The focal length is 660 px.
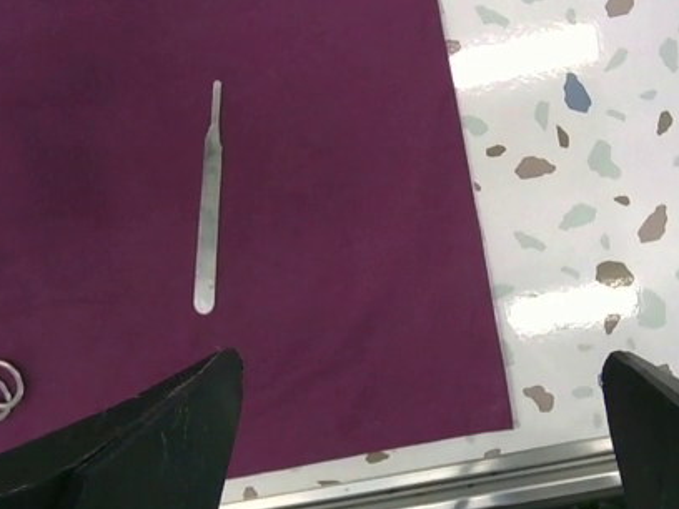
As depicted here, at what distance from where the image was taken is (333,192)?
35.9 centimetres

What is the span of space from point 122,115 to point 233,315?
0.400 ft

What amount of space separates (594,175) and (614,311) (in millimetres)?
76

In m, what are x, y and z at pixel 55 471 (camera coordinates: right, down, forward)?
(-0.034, 0.026, 0.083)

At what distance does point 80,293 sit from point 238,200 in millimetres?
105

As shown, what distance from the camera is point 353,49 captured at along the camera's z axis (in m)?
0.35

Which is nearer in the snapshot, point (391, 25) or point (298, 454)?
point (391, 25)

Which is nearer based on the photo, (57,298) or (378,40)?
(378,40)

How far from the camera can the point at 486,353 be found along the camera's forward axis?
0.36 metres

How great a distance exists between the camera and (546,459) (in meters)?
0.36

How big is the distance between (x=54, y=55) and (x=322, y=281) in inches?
7.29

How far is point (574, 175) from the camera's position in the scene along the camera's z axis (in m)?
0.34

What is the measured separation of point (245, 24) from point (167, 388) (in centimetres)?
27.7

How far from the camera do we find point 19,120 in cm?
38.0

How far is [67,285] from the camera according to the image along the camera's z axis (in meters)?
0.39

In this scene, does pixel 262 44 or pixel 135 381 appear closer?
pixel 262 44

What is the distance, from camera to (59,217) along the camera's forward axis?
38.3 cm

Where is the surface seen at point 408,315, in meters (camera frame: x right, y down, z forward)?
(0.039, 0.034, 0.360)

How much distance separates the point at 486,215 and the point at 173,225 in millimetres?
171

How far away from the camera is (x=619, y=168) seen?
336mm

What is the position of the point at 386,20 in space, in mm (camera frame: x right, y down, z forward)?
(25, -121, 345)
